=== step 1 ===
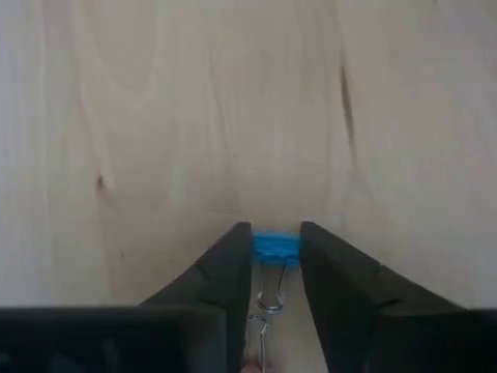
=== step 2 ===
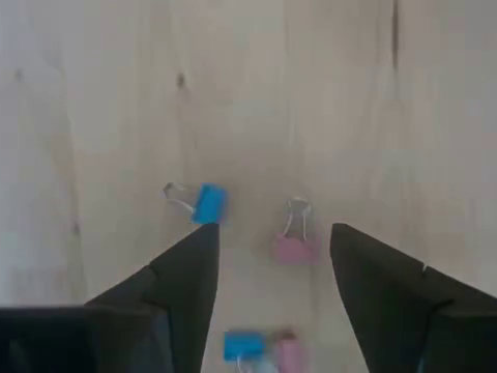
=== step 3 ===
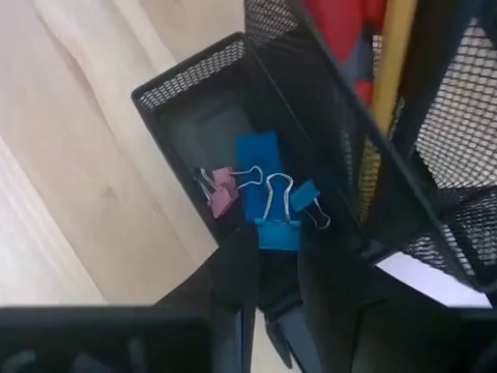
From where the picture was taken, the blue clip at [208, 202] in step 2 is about 13.3 cm away.
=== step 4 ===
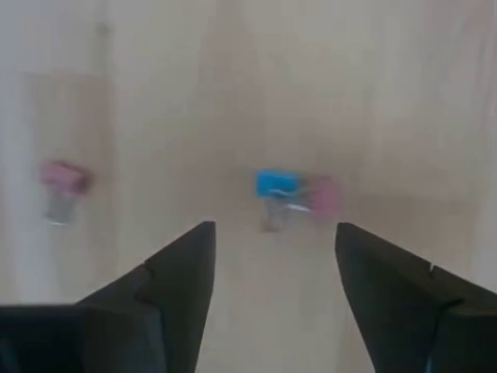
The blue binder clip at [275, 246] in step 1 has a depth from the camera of 9.6 cm.
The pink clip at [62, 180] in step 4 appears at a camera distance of 12.8 cm.
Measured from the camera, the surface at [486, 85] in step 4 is 11.5 cm away.
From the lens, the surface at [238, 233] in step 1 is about 9.2 cm away.
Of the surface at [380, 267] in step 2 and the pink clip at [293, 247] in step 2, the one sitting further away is the pink clip at [293, 247] in step 2.
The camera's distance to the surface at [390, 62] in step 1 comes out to 9.9 cm.
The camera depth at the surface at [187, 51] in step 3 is 16.9 cm.
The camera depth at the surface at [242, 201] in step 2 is 13.4 cm.
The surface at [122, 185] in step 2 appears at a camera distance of 13.7 cm.
